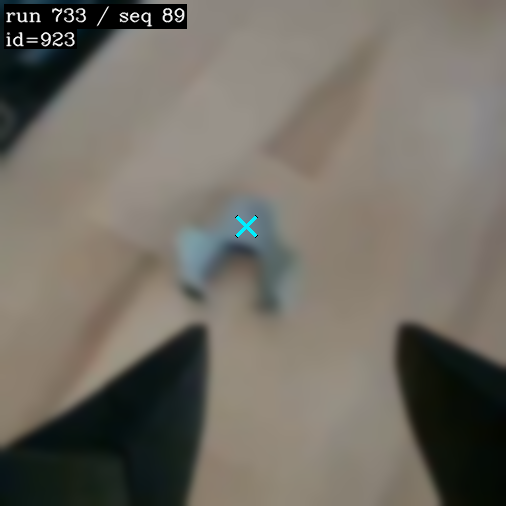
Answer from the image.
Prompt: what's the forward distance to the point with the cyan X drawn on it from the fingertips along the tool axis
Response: around 105 mm

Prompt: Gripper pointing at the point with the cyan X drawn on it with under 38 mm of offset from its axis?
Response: yes

